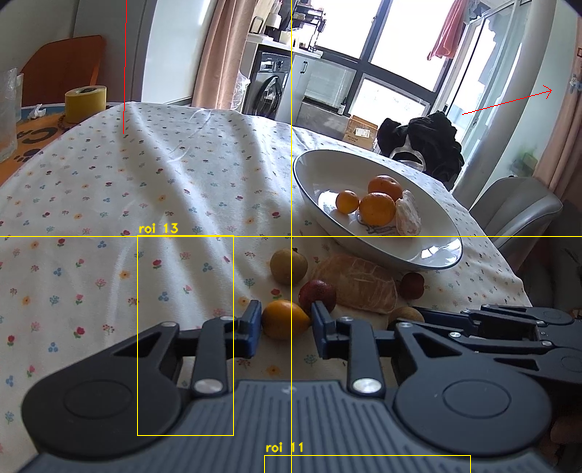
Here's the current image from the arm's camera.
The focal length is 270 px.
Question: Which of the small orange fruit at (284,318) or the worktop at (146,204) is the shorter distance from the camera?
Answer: small orange fruit

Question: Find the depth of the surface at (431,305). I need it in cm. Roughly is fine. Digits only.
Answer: 23

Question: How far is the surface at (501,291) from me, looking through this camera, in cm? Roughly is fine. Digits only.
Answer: 28

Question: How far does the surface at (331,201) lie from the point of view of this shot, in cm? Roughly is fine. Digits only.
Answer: 30

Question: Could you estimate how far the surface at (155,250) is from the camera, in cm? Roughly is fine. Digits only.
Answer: 18

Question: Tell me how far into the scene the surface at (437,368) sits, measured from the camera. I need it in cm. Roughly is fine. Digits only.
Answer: 6

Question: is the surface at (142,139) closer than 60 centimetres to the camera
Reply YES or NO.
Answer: YES

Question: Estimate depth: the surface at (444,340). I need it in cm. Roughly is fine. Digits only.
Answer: 8

